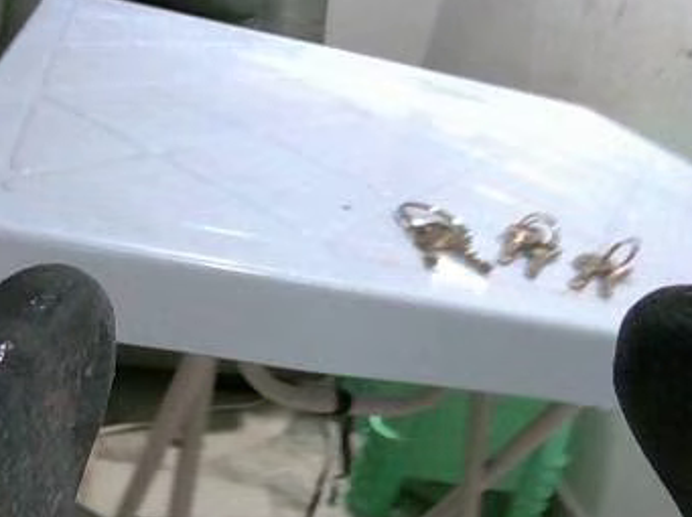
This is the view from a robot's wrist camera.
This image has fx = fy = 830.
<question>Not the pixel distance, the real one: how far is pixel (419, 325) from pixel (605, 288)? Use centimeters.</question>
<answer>That's roughly 13.1 centimeters.</answer>
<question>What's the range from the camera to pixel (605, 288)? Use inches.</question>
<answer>17.4 inches.</answer>
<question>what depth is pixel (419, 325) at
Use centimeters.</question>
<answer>36.5 centimeters.</answer>
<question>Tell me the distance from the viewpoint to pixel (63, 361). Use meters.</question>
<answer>About 0.084 meters.</answer>
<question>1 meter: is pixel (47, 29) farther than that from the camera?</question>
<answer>No</answer>
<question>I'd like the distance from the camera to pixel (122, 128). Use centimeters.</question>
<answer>That's 48.6 centimeters.</answer>
